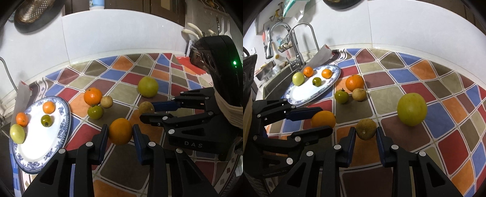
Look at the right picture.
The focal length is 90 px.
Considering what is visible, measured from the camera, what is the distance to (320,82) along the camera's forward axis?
9.51 inches

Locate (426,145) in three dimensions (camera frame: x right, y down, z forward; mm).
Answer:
(95, 65, 115)

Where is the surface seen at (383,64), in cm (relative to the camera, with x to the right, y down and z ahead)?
(5.8, -13.4, 29.5)

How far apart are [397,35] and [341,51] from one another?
9.87 inches

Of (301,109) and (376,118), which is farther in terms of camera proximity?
(376,118)

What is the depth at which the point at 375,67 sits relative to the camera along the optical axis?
287 millimetres

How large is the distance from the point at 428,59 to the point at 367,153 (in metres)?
0.305

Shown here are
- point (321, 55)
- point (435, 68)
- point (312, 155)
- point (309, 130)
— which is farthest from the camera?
point (321, 55)

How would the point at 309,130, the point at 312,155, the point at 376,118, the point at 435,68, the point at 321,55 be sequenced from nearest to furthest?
the point at 312,155, the point at 309,130, the point at 376,118, the point at 435,68, the point at 321,55

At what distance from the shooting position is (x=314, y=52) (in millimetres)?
487

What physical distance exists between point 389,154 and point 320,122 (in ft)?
0.309

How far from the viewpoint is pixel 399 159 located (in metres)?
0.061

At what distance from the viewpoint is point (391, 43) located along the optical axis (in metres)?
0.272

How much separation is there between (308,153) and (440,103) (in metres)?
0.247

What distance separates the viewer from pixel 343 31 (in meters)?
0.314

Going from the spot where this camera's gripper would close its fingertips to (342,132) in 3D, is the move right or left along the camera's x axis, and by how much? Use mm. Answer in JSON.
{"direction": "left", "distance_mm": 41}

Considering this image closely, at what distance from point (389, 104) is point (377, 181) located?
0.136m

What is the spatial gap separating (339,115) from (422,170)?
15.8 cm

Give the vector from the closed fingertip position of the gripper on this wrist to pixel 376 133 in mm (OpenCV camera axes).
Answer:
(12, -1, -20)

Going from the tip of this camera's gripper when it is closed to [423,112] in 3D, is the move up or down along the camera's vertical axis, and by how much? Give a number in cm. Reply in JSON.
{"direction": "up", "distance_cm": 2.4}

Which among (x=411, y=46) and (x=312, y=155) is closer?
(x=312, y=155)

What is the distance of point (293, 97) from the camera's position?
0.758ft

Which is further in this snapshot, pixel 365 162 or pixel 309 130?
pixel 365 162

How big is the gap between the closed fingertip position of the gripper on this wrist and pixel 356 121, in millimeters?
37

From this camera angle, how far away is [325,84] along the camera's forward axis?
23.9cm

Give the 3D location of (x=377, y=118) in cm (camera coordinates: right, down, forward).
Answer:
(2.0, 2.4, 16.1)

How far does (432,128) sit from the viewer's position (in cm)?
13.1
